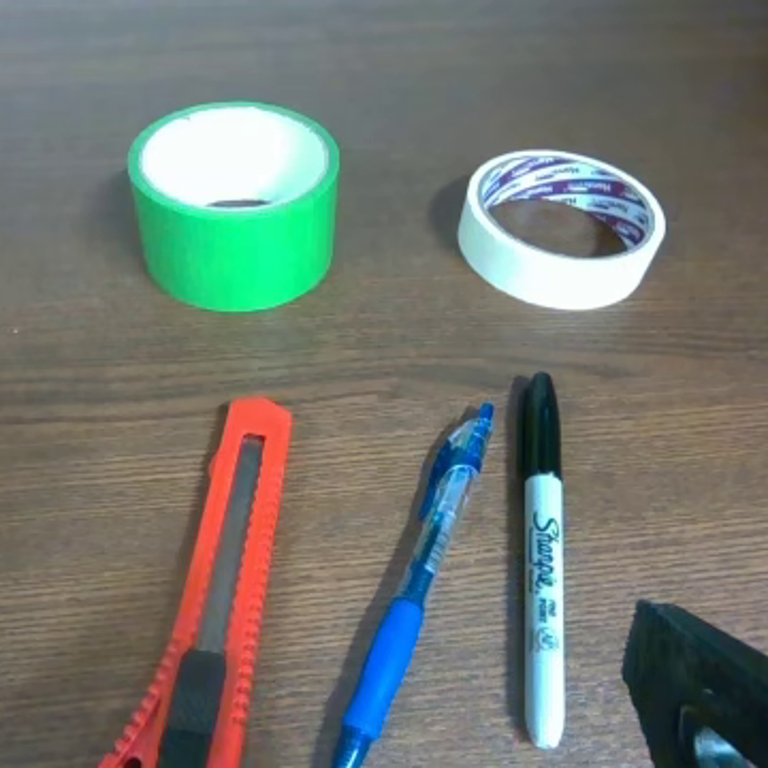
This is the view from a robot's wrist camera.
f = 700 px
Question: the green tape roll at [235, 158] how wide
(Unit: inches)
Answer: Best guess: 3.2 in.

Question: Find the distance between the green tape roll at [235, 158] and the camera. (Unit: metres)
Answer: The depth is 0.336 m.

